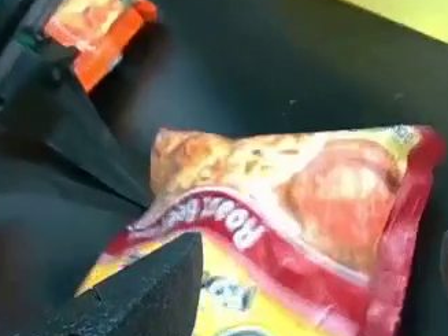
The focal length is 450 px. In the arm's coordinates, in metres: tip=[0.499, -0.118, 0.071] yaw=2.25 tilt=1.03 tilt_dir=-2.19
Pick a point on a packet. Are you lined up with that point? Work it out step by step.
Packet: pixel (303, 203)
Where the gripper would land if lowered straight down: (371, 299)
Offset right in the picture ≈ -0.016 m
Offset up in the picture ≈ 0.031 m
Picture right, in the arm's axes = (cos(yaw), sin(yaw)) = (cos(2.25), sin(2.25)) = (-0.628, 0.778)
Picture up, in the arm's axes = (-sin(yaw), cos(yaw)) = (-0.778, -0.628)
Move = offset right × picture right + offset up × picture up = -0.016 × (-0.628, 0.778) + 0.031 × (-0.778, -0.628) = (-0.014, -0.032) m
Target = tip + move = (0.499, -0.118) + (-0.014, -0.032) = (0.485, -0.150) m
Length of the move = √((-0.014)² + (-0.032)²) = 0.035 m
Lined up (within 0.02 m)? 0.035 ≥ 0.02, so no
